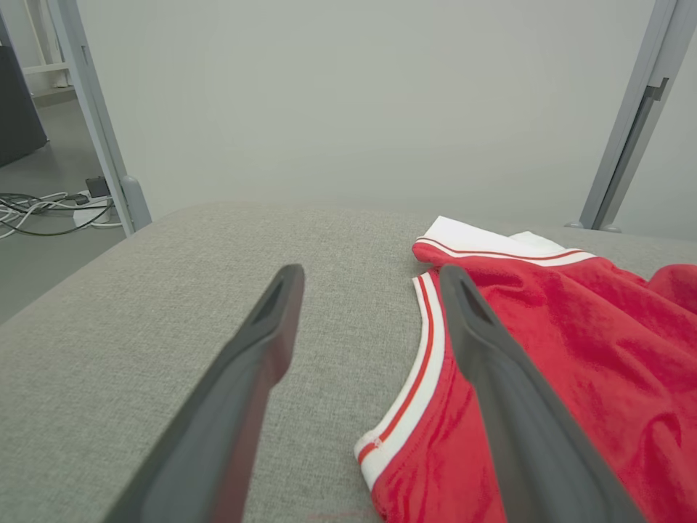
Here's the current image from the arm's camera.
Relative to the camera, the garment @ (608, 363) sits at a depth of 18.4 centimetres.
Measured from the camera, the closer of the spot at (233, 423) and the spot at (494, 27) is the spot at (233, 423).
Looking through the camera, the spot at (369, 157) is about 66.2 centimetres away.
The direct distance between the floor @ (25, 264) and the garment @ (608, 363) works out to 126.4 centimetres.
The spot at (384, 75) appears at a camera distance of 57.8 centimetres.
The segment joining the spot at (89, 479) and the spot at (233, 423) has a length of 16.5 centimetres.
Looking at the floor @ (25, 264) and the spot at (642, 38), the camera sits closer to the spot at (642, 38).
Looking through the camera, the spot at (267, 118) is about 67.0 centimetres away.
